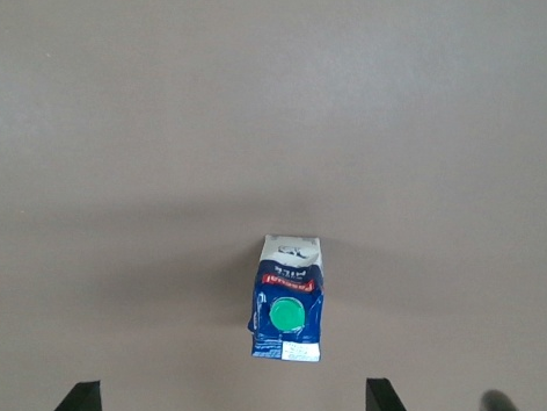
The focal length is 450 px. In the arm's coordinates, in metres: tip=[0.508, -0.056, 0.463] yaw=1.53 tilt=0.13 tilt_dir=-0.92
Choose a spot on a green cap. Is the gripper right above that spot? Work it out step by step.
Green cap: pixel (287, 311)
Where the gripper would land: (285, 201)
Gap right in the picture ≈ 0.010 m
Gap up in the picture ≈ -0.087 m
Picture right, in the arm's axes = (cos(yaw), sin(yaw)) = (cos(1.53), sin(1.53)) = (0.041, 0.999)
Picture up, in the arm's axes = (-sin(yaw), cos(yaw)) = (-0.999, 0.041)
Move = gap right * picture right + gap up * picture up = 0.010 * (0.041, 0.999) + (-0.087) * (-0.999, 0.041) = (0.087, 0.006) m
Target = tip + move = (0.508, -0.056) + (0.087, 0.006) = (0.595, -0.050) m
Length of the move = sqrt(0.087^2 + 0.006^2) = 0.087 m
Lined up (within 0.02 m)? 0.087 >= 0.02, so no
